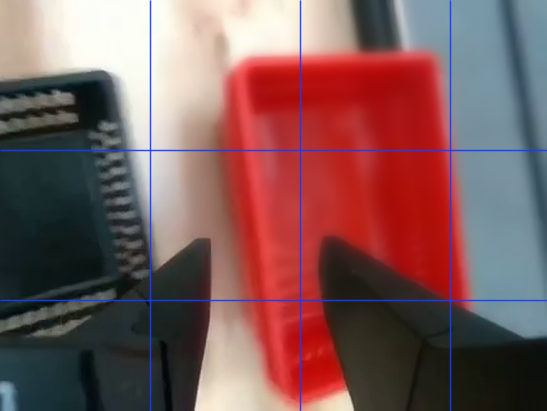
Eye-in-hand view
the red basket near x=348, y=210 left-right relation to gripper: right
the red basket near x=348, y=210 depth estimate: 10.7 in
